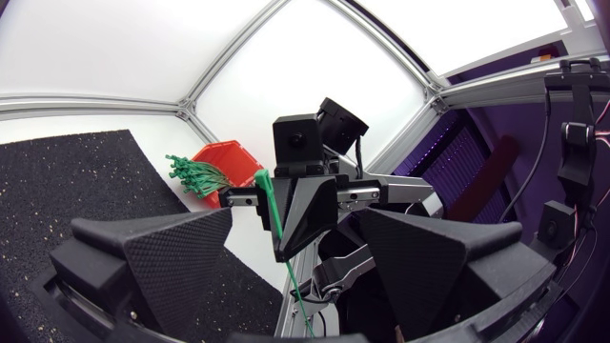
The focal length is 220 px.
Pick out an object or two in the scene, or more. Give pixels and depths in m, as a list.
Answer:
- red box (224, 157): 0.691 m

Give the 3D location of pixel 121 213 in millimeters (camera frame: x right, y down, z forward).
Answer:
(-315, 106, 286)

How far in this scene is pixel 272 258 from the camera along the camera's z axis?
0.561 meters

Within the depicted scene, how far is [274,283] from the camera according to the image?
0.474 m

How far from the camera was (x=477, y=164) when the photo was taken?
2.165 m

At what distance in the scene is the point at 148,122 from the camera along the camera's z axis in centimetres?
58.1

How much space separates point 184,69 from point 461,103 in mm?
977

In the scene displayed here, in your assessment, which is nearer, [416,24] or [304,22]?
[416,24]

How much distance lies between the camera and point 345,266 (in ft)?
1.329

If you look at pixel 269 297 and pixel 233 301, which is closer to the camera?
pixel 233 301

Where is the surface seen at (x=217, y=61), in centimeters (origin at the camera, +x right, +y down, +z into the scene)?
(-31.2, -37.5, 76.5)

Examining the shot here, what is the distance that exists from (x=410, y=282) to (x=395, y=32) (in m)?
0.807

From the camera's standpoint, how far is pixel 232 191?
0.214 meters

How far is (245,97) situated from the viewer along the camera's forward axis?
31.57 inches

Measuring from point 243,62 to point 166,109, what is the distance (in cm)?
34.9

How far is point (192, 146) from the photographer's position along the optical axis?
0.708 meters

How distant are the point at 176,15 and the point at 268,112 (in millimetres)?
483

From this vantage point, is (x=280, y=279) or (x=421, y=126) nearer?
(x=280, y=279)
